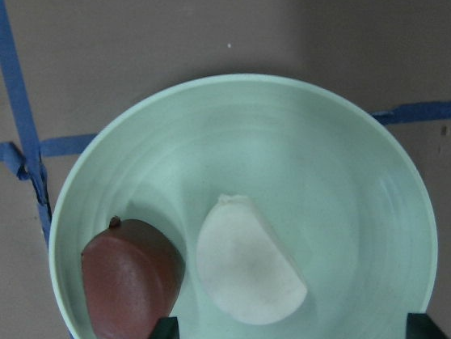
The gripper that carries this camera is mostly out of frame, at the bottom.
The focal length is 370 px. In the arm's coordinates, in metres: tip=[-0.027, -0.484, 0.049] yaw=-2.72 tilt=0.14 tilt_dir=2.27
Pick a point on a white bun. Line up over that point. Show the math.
White bun: at (250, 270)
Where the gripper would land: (284, 295)
Offset right in the image ≈ -0.016 m
Offset up in the image ≈ 0.013 m
Image right, in the arm's axes = (cos(yaw), sin(yaw)) = (cos(-2.72), sin(-2.72)) = (-0.912, -0.409)
Image up, in the arm's axes = (-sin(yaw), cos(yaw)) = (0.409, -0.912)
Move = offset right × image right + offset up × image up = -0.016 × (-0.912, -0.409) + 0.013 × (0.409, -0.912) = (0.020, -0.005) m
New position = tip + move = (-0.027, -0.484) + (0.020, -0.005) = (-0.007, -0.489) m
Distance to move = √(0.020² + (-0.005)²) = 0.021 m
Lined up before the move (within 0.02 m)? 0.021 ≥ 0.02, so no
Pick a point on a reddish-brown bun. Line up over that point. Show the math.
Reddish-brown bun: at (129, 292)
Where the gripper would land: (284, 295)
Offset right in the image ≈ -0.074 m
Offset up in the image ≈ 0.007 m
Image right, in the arm's axes = (cos(yaw), sin(yaw)) = (cos(-2.72), sin(-2.72)) = (-0.912, -0.409)
Image up, in the arm's axes = (-sin(yaw), cos(yaw)) = (0.409, -0.912)
Move = offset right × image right + offset up × image up = -0.074 × (-0.912, -0.409) + 0.007 × (0.409, -0.912) = (0.070, 0.024) m
New position = tip + move = (-0.027, -0.484) + (0.070, 0.024) = (0.043, -0.460) m
Distance to move = √(0.070² + 0.024²) = 0.074 m
Lined up before the move (within 0.02 m)? 0.074 ≥ 0.02, so no
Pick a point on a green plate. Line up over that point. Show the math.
Green plate: at (356, 174)
Where the gripper would land: (284, 295)
Offset right in the image ≈ 0.042 m
Offset up in the image ≈ 0.055 m
Image right, in the arm's axes = (cos(yaw), sin(yaw)) = (cos(-2.72), sin(-2.72)) = (-0.912, -0.409)
Image up, in the arm's axes = (-sin(yaw), cos(yaw)) = (0.409, -0.912)
Move = offset right × image right + offset up × image up = 0.042 × (-0.912, -0.409) + 0.055 × (0.409, -0.912) = (-0.016, -0.067) m
New position = tip + move = (-0.027, -0.484) + (-0.016, -0.067) = (-0.043, -0.551) m
Distance to move = √((-0.016)² + (-0.067)²) = 0.069 m
Lined up before the move (within 0.02 m)? 0.069 ≥ 0.02, so no
